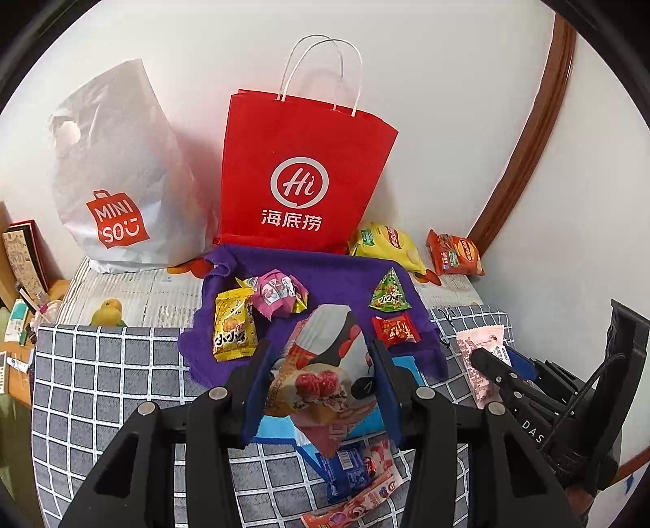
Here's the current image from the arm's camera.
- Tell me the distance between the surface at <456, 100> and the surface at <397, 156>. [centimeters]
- 19.9 centimetres
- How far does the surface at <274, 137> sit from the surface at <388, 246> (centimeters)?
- 31.4 centimetres
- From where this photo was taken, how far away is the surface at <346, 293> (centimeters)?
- 42.3 centimetres
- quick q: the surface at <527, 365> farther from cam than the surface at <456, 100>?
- no
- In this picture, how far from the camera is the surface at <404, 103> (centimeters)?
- 37.0 centimetres
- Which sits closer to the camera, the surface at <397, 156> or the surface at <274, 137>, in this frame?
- the surface at <274, 137>
